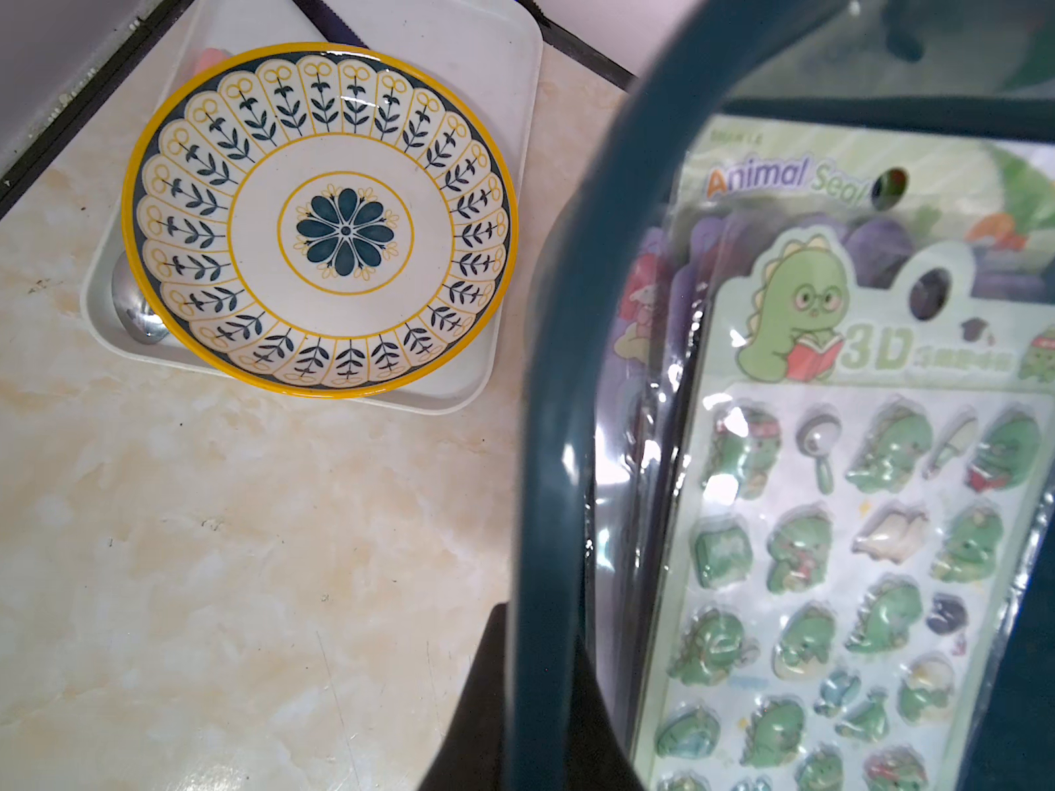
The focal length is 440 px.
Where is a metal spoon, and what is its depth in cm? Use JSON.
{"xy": [126, 298], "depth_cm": 24.0}
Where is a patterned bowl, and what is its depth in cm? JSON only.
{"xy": [320, 196], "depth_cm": 27.1}
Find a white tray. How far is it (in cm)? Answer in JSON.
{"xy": [474, 42], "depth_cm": 33.1}
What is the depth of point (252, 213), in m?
0.258
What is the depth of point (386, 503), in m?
0.252
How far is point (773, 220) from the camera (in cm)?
9.3
